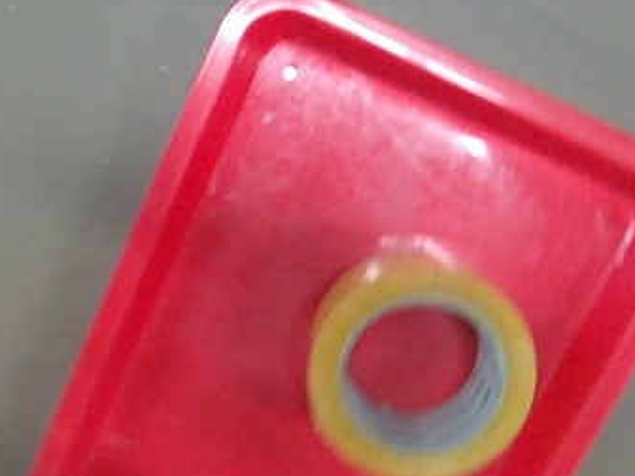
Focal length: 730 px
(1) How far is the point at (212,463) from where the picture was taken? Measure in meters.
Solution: 0.42
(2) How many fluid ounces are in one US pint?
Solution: One US pint is 16 US fluid ounces.
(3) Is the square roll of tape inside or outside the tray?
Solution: Inside, but the roll is round.
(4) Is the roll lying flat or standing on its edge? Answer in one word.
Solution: Flat
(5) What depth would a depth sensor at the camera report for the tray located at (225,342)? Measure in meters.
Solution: 0.41
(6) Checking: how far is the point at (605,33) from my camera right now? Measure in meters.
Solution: 0.38
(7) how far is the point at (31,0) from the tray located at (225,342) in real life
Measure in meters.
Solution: 0.21
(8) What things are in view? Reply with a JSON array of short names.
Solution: ["tray", "roll of tape", "grey surface"]
